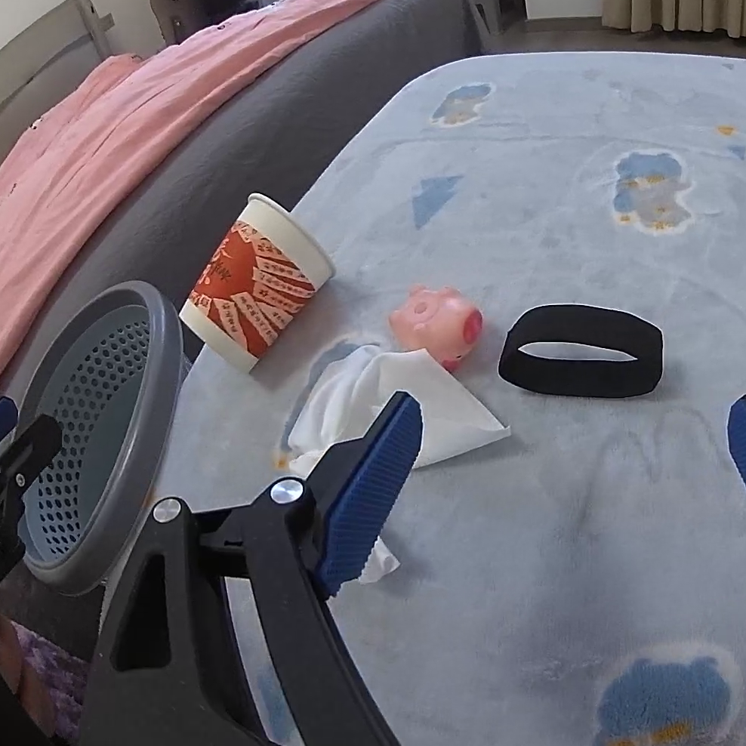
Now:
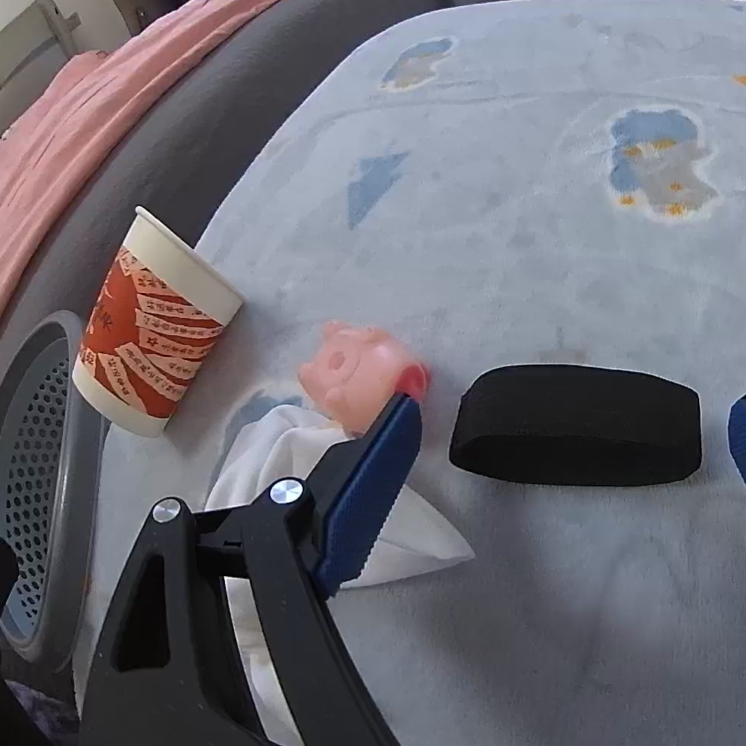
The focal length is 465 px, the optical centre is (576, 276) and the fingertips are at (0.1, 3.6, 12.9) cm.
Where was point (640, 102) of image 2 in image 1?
[640, 146]
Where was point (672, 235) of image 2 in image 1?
[655, 243]
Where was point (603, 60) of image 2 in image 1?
[614, 111]
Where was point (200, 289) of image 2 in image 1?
[306, 258]
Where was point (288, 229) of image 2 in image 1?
[363, 227]
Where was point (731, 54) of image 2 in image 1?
[717, 108]
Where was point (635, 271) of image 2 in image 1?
[627, 265]
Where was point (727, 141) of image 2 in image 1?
[703, 177]
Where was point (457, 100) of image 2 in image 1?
[497, 137]
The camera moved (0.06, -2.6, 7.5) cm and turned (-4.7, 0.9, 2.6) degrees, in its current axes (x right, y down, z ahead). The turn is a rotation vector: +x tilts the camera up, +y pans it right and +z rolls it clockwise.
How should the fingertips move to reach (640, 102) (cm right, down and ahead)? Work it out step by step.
Match in image 1: (640, 146)
Lens distortion: too large to triangulate
Estimated depth ≈ 24.7 cm
Right of the camera ≈ 3.6 cm
Down from the camera ≈ -9.8 cm
Offset = (right, down, depth) - fingertips = (3.6, -9.8, 24.7) - (0.1, 3.6, 12.9) = (3.5, -13.4, 11.8) cm
Would closing now pinch that exact spot? no
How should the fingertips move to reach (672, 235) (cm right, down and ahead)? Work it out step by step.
Match in image 1: (655, 243)
Lens distortion: small
With the camera's turn undone = (655, 243) rotated by (4.7, -0.9, -2.6) degrees = (646, 201)
Parallax in y = 201 - 235 = -34 px
Pixels from centre = 201 - 276 = -75 px
Depth = (focal length * move down - pixels from centre * move ahead) / parallax = (465 * (-2.6) - (-75) * 7.5) / (-34) = (-1209 - (-562.5)) / (-34) = -646.5 / (-34) = 19.0 cm
Right of the camera = (x - centre x) * depth / focal length = (672 - 576) * 19.0 / 465 = 3.9 cm
Down from the camera = (y - centre y) * depth / focal length = (235 - 276) * 19.0 / 465 = -1.7 cm
Offset = (right, down, depth) - fingertips = (3.9, -1.7, 19.0) - (0.1, 3.6, 12.9) = (3.8, -5.3, 6.1) cm
Would closing now pinch that exact spot? no
